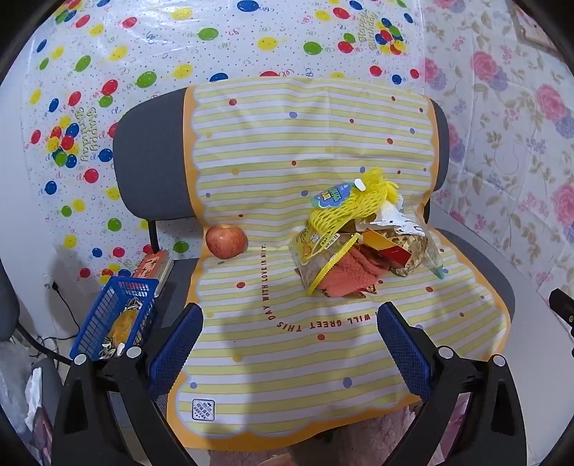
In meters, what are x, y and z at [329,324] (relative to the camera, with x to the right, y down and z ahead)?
(0.055, 0.109, 0.284)

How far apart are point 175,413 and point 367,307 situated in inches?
11.84

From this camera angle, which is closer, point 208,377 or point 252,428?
point 252,428

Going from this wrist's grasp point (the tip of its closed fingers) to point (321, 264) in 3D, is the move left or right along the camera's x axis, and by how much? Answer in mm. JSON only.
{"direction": "right", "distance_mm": 45}

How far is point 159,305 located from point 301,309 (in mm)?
245

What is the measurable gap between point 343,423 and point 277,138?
452mm

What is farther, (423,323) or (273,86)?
(273,86)

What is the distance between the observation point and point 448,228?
0.680m

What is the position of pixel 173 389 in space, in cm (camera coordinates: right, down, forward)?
(-14.7, 18.6, 21.0)

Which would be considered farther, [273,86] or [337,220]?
[273,86]

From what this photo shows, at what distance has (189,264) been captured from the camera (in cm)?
42.8

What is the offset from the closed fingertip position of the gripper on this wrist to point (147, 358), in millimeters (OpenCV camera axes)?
(-51, 7, -70)

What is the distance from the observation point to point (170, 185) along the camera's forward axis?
1.269 feet

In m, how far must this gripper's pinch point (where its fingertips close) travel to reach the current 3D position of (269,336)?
0.176

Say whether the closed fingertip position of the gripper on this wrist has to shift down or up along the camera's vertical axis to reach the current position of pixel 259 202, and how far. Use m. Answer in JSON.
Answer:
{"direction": "up", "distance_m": 0.117}

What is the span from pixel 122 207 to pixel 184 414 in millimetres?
550

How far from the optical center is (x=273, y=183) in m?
0.409

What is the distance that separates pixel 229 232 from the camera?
0.420m

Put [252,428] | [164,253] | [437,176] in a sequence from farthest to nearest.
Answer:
[437,176]
[164,253]
[252,428]

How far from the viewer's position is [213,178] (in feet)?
1.289

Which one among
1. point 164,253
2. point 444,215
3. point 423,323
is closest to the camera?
point 423,323

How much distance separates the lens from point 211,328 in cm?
29.4

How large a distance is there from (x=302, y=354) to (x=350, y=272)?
149 mm

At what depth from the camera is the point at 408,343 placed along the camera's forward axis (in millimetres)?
71

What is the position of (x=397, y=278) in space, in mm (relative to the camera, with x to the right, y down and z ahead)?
(196, 62, 361)

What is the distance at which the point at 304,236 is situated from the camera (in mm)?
377

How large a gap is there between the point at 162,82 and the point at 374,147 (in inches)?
20.29
